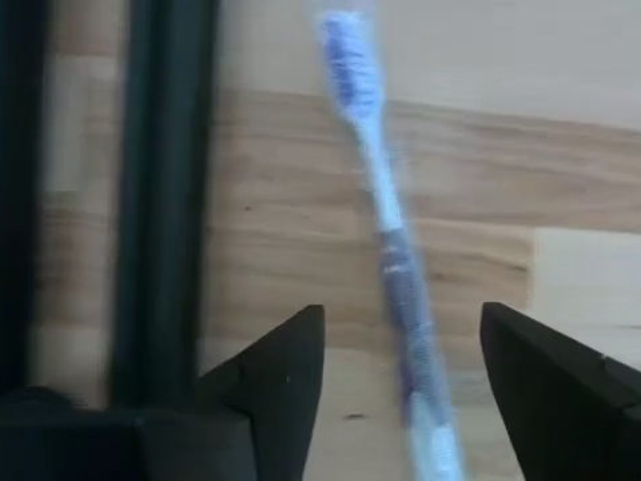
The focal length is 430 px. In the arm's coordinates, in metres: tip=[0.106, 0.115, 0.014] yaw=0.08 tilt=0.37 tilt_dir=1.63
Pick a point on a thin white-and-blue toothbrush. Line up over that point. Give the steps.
Thin white-and-blue toothbrush: pixel (386, 241)
Where the gripper would land: (399, 306)
Error right in the picture ≈ -0.004 m
Error up in the picture ≈ 0.020 m
Picture right, in the arm's axes = (cos(yaw), sin(yaw)) = (cos(0.08), sin(0.08)) = (0.997, 0.080)
Picture up, in the arm's axes = (-sin(yaw), cos(yaw)) = (-0.080, 0.997)
Move = error right × picture right + error up × picture up = -0.004 × (0.997, 0.080) + 0.020 × (-0.080, 0.997) = (-0.006, 0.020) m
New position = tip + move = (0.106, 0.115) + (-0.006, 0.020) = (0.100, 0.135) m
Length of the move = √((-0.006)² + 0.020²) = 0.021 m
Already lined up (within 0.02 m)? 0.021 ≥ 0.02, so no
